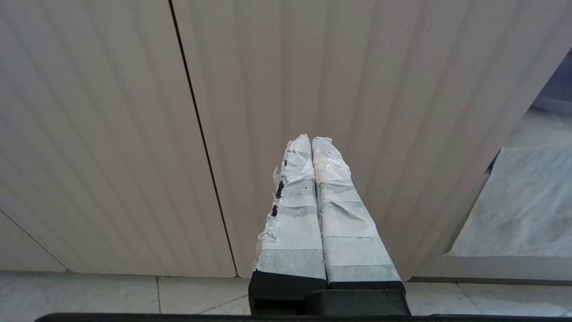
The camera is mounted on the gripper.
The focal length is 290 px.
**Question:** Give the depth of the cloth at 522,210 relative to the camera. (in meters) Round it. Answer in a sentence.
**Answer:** Looking through the camera, the cloth at 522,210 is about 0.51 m away.

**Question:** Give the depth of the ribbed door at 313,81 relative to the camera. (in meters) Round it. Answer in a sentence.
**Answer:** Looking through the camera, the ribbed door at 313,81 is about 0.34 m away.

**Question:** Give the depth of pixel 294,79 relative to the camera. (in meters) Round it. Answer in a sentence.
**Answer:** Looking through the camera, pixel 294,79 is about 0.34 m away.

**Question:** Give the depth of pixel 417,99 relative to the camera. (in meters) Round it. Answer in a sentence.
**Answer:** Looking through the camera, pixel 417,99 is about 0.35 m away.

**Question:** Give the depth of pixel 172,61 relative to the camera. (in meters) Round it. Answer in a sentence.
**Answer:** Looking through the camera, pixel 172,61 is about 0.33 m away.

